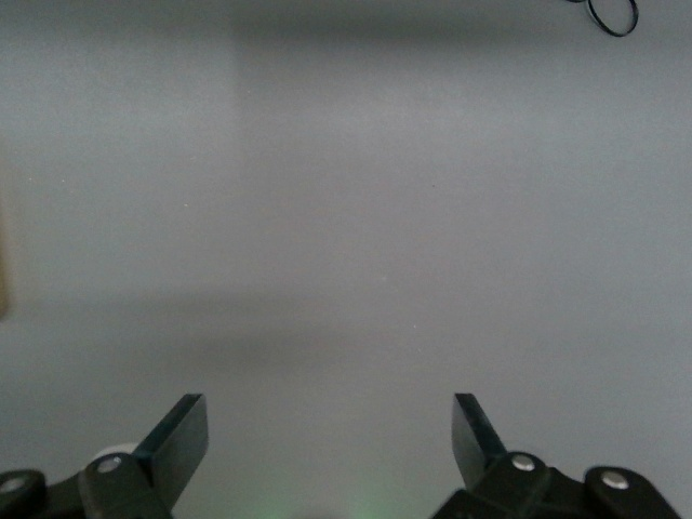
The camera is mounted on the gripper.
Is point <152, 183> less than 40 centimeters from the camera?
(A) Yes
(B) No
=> B
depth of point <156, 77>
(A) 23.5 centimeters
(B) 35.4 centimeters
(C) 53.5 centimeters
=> C
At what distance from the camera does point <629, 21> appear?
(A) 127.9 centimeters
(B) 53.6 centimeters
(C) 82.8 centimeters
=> B
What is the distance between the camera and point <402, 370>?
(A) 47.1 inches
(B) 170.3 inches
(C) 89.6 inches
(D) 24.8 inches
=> D
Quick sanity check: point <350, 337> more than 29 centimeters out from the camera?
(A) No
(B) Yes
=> B
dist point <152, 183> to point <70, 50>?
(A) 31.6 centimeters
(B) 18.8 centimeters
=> B
